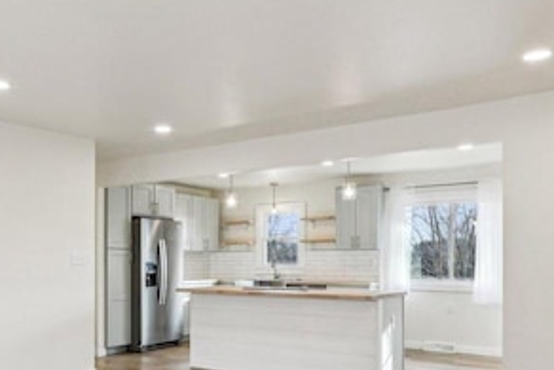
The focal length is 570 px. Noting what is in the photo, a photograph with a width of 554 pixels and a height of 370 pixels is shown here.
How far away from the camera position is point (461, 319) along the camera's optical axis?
326 inches

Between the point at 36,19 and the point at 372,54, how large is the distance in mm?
1992

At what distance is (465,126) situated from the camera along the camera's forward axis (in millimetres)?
5115

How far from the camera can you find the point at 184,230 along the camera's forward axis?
876 cm

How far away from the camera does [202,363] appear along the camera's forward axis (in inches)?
248

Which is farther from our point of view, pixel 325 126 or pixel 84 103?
pixel 325 126

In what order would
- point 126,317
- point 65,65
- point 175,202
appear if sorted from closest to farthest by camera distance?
point 65,65 → point 126,317 → point 175,202

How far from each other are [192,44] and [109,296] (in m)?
4.47

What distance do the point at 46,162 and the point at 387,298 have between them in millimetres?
3574

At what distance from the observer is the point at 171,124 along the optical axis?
209 inches

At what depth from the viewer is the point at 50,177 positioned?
5.32 meters

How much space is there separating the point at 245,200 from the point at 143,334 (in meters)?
3.25

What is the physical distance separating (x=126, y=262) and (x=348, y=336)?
10.5 feet

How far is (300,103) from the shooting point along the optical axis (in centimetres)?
480

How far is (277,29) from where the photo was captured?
3329mm

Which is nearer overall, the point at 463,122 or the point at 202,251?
the point at 463,122

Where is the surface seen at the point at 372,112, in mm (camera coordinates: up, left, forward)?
(581, -753, 5241)

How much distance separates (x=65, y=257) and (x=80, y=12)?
3.15 meters

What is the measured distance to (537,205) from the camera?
188 inches

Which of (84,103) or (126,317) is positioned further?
(126,317)

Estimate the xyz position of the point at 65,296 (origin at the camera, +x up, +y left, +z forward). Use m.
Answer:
(-1.10, 2.10, 5.35)

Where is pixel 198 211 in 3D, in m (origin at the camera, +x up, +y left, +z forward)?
(-0.43, 1.30, 9.19)

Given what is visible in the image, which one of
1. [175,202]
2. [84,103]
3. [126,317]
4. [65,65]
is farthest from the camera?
[175,202]
